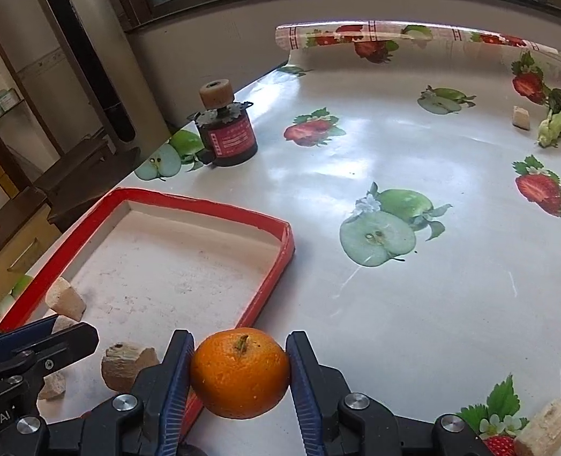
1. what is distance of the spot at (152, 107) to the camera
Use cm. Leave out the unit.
183.6
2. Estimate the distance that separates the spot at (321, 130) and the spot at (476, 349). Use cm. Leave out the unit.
28.7
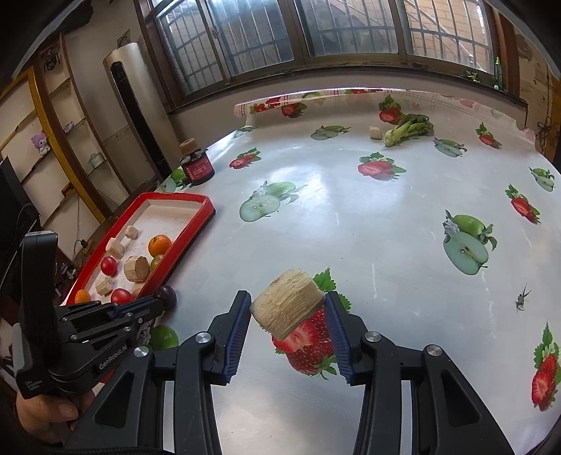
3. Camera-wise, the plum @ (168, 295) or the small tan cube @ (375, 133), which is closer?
plum
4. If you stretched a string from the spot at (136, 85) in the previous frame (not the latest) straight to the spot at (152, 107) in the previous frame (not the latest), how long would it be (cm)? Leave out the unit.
19.4
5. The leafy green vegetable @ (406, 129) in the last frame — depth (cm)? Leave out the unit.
33.0
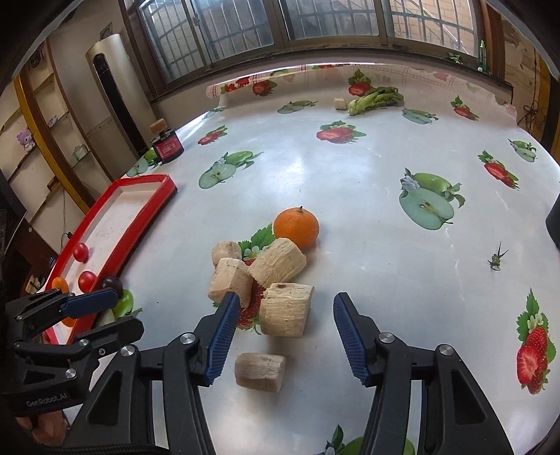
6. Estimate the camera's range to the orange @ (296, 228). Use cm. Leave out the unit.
15.6
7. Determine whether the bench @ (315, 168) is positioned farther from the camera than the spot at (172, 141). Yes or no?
No.
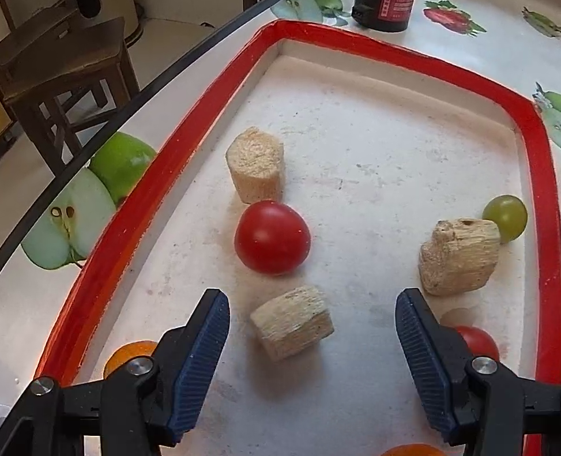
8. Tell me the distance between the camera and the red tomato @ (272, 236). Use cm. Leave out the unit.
14.4
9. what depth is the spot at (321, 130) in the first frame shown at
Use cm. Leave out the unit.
37.4
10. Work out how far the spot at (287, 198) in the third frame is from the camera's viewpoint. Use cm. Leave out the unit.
21.9
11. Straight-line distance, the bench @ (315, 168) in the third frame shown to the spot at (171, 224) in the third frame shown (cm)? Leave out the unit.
18.8
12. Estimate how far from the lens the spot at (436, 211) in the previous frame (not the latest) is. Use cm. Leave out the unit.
16.9
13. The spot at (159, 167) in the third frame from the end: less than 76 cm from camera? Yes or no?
No.
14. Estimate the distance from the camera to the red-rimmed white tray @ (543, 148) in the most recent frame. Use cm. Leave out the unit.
17.8
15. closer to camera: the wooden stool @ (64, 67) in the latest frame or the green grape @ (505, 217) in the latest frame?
green grape
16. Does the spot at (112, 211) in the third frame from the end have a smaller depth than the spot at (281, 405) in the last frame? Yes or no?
No.
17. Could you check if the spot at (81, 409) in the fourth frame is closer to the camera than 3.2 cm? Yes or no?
No.
